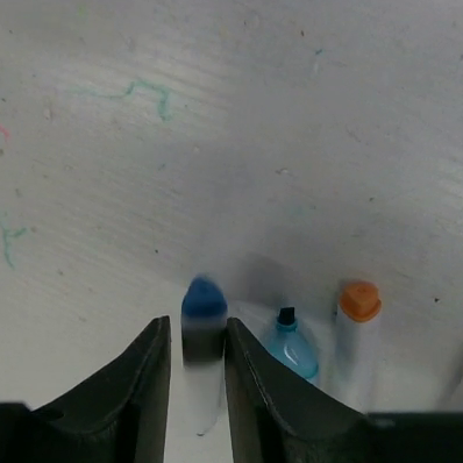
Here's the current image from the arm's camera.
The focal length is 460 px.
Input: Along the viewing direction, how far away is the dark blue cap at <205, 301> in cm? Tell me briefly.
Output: Depth: 14.7 centimeters.
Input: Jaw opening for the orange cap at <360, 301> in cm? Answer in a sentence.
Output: I'd say 1.3 centimeters.
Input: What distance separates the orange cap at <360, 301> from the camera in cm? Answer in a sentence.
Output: I'd say 14.0 centimeters.
